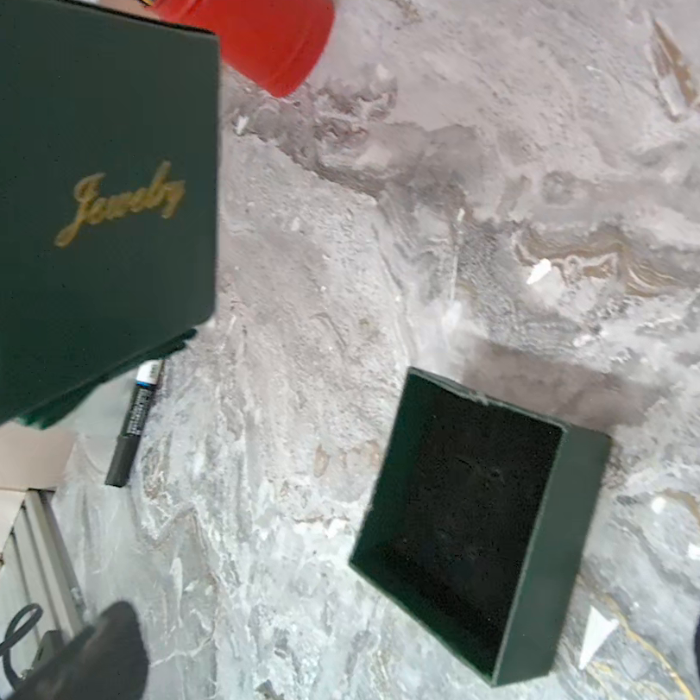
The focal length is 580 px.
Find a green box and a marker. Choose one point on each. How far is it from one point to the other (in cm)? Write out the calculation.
Green box: pixel (488, 486), depth ≈ 22.5 cm
Marker: pixel (148, 388), depth ≈ 49.4 cm
Gap across the image ≈ 26.2 cm
Depth gap = 49.4 - 22.5 = 26.9 cm
Straight-line distance = sqrt(gap across the image^2 + depth gap^2) = sqrt(26.2^2 + 26.9^2) = 37.6 cm
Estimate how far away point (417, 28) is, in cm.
38.5
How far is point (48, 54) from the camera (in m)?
0.11
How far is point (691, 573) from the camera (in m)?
0.18
